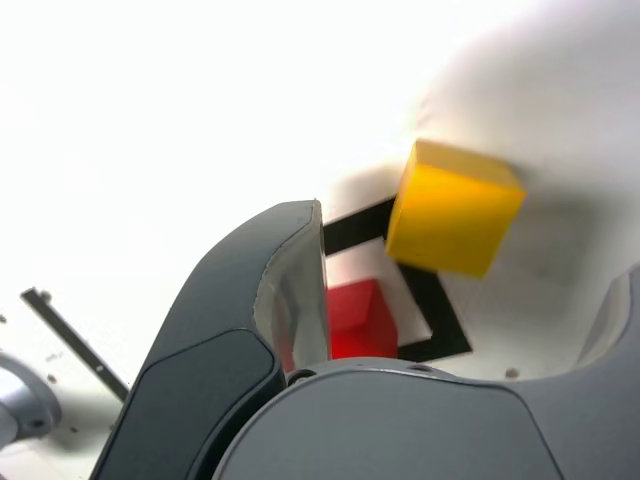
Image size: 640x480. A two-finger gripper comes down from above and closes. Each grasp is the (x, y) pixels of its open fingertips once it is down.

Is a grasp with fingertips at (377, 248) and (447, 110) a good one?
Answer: Yes

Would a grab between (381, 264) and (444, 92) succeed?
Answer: Yes

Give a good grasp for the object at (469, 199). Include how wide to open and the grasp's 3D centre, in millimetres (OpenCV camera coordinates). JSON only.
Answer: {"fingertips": [[367, 164], [528, 219]], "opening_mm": 75, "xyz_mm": [58, -22, 172]}

